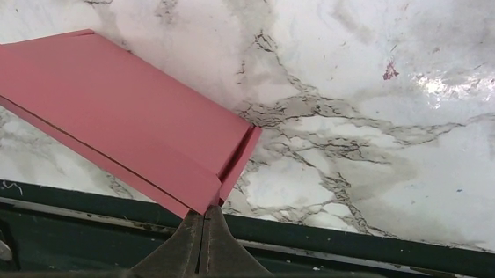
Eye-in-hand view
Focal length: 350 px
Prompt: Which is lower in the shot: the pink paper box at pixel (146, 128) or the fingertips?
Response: the fingertips

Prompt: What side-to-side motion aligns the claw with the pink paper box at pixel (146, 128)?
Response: left 29 mm

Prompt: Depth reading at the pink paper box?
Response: 167 mm

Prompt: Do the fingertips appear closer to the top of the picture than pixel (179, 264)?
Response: yes

